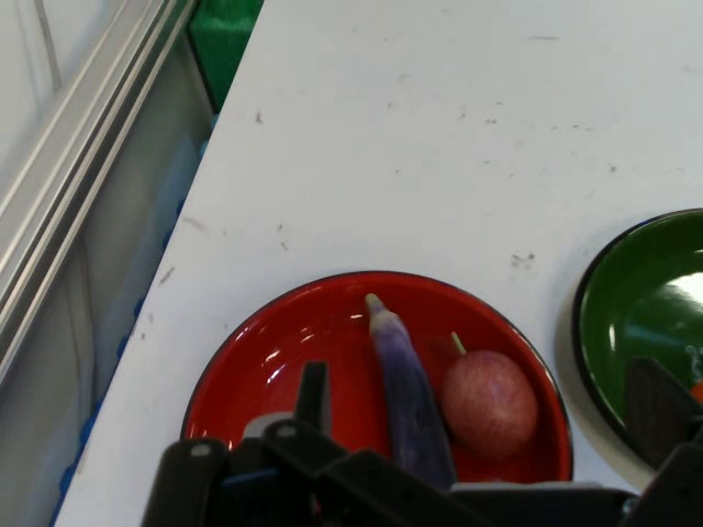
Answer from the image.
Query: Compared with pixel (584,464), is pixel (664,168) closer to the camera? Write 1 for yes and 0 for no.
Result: 0
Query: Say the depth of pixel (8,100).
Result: around 59.9 centimetres
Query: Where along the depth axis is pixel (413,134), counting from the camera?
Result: around 60.3 centimetres
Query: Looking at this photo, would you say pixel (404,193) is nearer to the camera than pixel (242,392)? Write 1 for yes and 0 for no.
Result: 0
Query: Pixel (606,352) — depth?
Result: around 46.0 centimetres
